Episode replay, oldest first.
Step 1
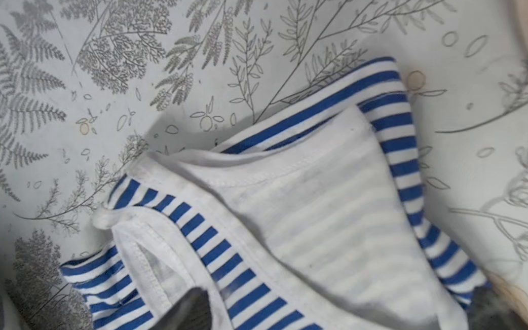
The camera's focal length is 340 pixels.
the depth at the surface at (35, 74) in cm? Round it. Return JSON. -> {"estimate_cm": 27}
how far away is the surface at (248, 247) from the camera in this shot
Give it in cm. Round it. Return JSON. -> {"estimate_cm": 18}
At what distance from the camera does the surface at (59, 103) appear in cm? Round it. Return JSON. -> {"estimate_cm": 26}
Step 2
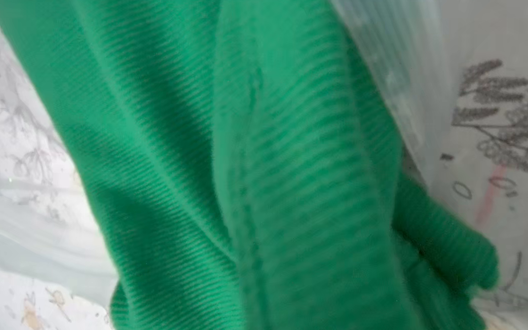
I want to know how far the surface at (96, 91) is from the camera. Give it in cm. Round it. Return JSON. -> {"estimate_cm": 12}
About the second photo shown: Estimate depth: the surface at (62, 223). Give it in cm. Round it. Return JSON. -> {"estimate_cm": 21}
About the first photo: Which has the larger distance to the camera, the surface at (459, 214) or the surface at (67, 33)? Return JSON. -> {"estimate": "surface at (67, 33)"}
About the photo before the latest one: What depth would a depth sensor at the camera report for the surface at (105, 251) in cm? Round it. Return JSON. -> {"estimate_cm": 23}
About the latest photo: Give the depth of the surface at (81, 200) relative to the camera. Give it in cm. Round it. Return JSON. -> {"estimate_cm": 19}
